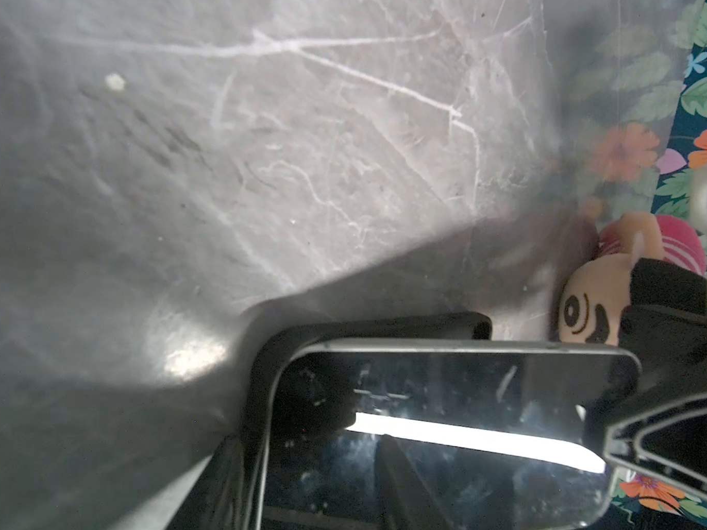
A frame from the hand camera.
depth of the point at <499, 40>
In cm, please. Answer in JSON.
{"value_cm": 16}
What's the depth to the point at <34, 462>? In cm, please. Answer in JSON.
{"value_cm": 7}
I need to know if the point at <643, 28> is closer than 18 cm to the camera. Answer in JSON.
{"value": false}
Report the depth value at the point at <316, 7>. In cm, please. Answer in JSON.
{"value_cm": 9}
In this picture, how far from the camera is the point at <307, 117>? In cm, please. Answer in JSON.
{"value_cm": 10}
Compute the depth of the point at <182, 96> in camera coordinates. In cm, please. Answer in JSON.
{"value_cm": 7}
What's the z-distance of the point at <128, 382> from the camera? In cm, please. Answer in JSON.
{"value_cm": 8}
